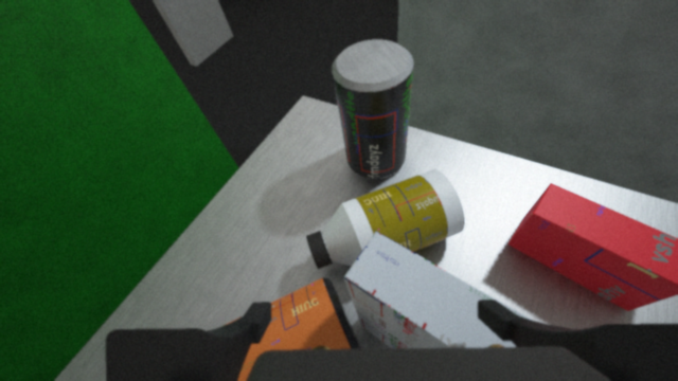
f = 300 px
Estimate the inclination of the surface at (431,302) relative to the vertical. 90 deg
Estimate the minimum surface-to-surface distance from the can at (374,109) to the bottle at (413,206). 3.2 centimeters
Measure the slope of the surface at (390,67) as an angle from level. 0 deg
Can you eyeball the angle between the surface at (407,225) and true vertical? 51 deg
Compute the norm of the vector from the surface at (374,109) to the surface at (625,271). 20.7 centimeters
